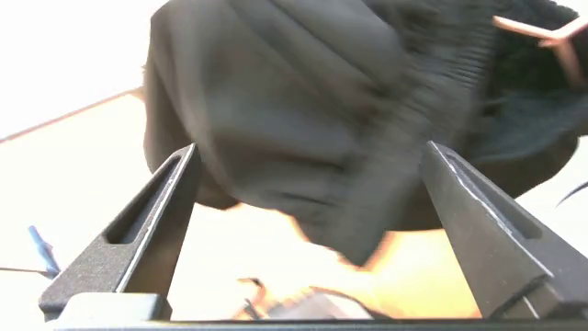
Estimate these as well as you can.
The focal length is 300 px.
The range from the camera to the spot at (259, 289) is 1.112 m.
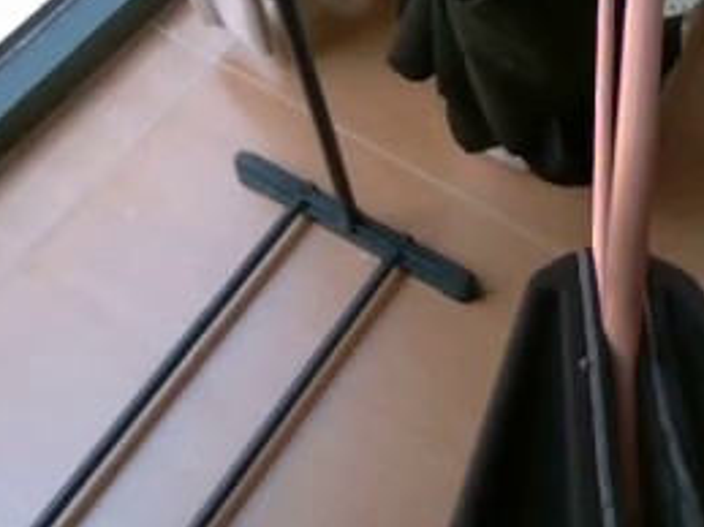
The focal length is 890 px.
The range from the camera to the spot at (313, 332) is 1.214 m.
